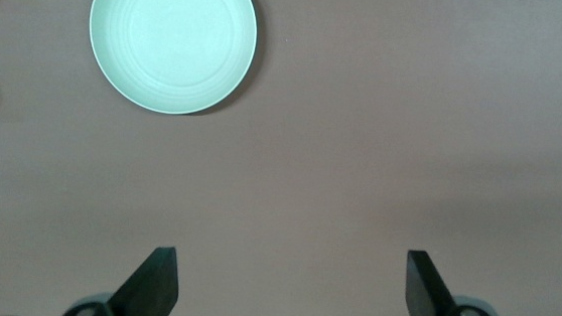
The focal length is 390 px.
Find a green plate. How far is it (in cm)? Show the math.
Pixel: (174, 19)
Edge pixels: (90, 28), (256, 28)
Size in pixels = 256 - 90 = 166 px
True size ≈ 22.7 cm
Depth = focal length × true size / size in pixels = 390 × 22.7 / 166 = 53.3 cm
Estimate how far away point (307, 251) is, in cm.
58.4
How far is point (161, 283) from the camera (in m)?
0.134
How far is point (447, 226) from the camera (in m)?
0.578
